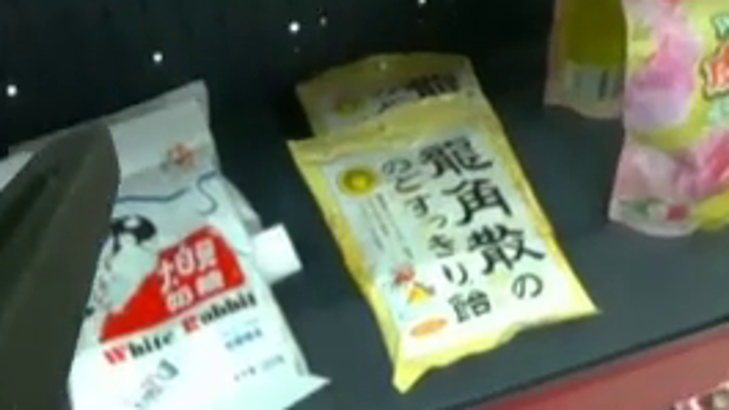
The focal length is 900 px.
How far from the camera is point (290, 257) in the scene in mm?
557

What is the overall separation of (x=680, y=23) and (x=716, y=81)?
47 mm

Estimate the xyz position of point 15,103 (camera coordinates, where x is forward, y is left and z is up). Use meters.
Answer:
(0.613, 0.234, 0.068)

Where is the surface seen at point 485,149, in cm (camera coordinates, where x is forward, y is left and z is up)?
(60.5, -8.0, 3.6)

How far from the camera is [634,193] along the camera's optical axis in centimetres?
57.7

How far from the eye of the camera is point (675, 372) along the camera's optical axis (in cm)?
54.6

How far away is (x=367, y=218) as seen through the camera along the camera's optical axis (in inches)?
22.25

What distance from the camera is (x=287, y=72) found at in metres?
0.669

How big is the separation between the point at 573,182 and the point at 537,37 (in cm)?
15.4

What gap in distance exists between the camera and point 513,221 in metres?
0.570

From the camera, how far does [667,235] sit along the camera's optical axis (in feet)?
1.937

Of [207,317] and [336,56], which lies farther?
[336,56]

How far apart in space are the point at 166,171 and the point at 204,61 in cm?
10.6

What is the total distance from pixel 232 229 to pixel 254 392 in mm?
99

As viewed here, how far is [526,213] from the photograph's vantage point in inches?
22.72

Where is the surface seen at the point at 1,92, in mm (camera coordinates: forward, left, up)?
(603, 239, 74)

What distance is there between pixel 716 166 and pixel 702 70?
2.75 inches

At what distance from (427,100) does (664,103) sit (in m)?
0.178

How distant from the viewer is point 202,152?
1.903 ft
